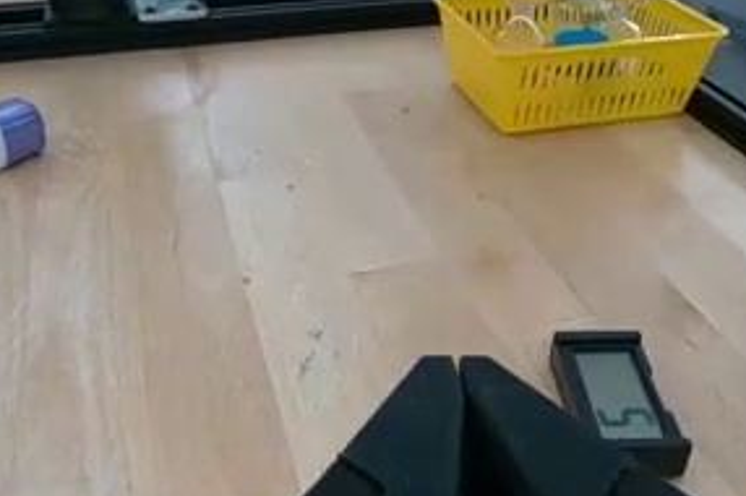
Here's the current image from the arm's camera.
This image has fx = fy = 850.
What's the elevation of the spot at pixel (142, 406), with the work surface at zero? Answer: 0.0 centimeters.
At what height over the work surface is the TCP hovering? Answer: 15.1 centimeters.
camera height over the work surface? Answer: 22.6 centimeters.
